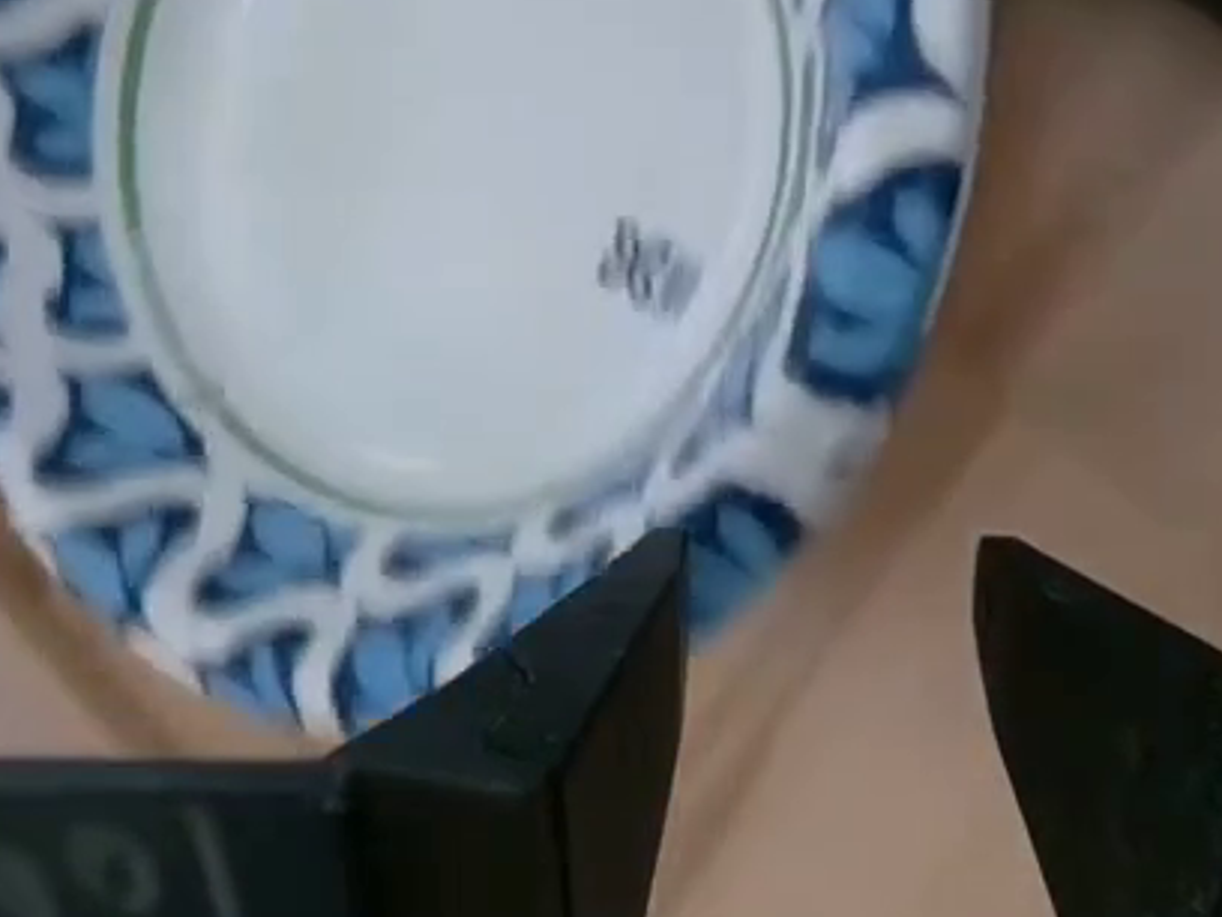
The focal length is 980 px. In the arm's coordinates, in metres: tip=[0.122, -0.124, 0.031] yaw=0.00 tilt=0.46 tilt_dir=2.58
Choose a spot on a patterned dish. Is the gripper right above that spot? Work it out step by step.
Patterned dish: at (330, 409)
Spot straight below the gripper: (928, 483)
Gap right in the picture: about -0.109 m
Gap up in the picture: about 0.009 m
Picture right, in the arm's axes = (cos(yaw), sin(yaw)) = (cos(0.00), sin(0.00)) = (1.000, 0.000)
Picture up, in the arm's axes = (-sin(yaw), cos(yaw)) = (0.000, 1.000)
Move = gap right * picture right + gap up * picture up = -0.109 * (1.000, 0.000) + 0.009 * (0.000, 1.000) = (-0.109, 0.009) m
Target = tip + move = (0.122, -0.124) + (-0.109, 0.009) = (0.013, -0.115) m
Distance to move = sqrt((-0.109)^2 + 0.009^2) = 0.109 m
Lined up (within 0.02 m)? 0.109 >= 0.02, so no
